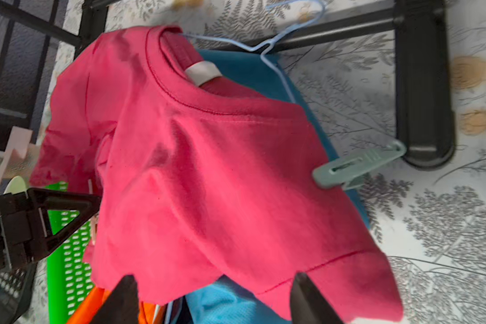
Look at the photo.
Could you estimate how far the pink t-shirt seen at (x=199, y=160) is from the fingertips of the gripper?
About 12.4 centimeters.
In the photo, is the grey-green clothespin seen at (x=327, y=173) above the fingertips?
Yes.
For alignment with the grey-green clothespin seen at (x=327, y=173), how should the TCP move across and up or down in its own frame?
You'd move 6.9 centimeters to the right and 2.1 centimeters down.
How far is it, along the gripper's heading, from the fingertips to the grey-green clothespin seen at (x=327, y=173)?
Around 8.6 centimeters forward.
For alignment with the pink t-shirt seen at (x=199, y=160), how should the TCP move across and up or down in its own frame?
In the end effector's frame, pointing the fingers straight at the pink t-shirt seen at (x=199, y=160) calls for a shift of 1.0 centimeters to the left and 3.4 centimeters down.
